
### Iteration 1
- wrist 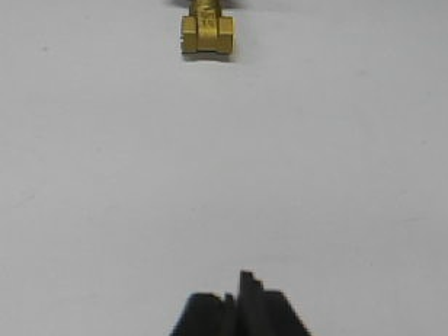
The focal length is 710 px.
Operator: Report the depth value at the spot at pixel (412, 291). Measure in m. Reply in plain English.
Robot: The camera is separated from the spot at pixel (412, 291) by 0.373 meters.

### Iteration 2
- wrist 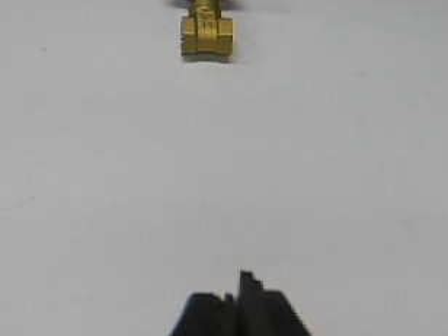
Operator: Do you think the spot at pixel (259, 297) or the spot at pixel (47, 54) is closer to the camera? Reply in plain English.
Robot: Of the spot at pixel (259, 297) and the spot at pixel (47, 54), the camera is closer to the spot at pixel (259, 297).
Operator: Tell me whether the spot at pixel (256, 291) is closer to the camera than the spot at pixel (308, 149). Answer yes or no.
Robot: Yes.
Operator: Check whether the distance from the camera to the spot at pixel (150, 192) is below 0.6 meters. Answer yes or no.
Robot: Yes.
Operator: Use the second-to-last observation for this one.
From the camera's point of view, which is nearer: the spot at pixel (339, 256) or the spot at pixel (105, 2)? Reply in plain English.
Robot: Of the spot at pixel (339, 256) and the spot at pixel (105, 2), the lower depth value goes to the spot at pixel (339, 256).
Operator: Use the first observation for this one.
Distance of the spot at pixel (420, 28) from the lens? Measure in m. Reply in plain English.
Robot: The spot at pixel (420, 28) has a depth from the camera of 0.526 meters.
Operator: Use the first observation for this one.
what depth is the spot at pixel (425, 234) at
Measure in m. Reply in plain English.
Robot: The depth of the spot at pixel (425, 234) is 0.400 meters.
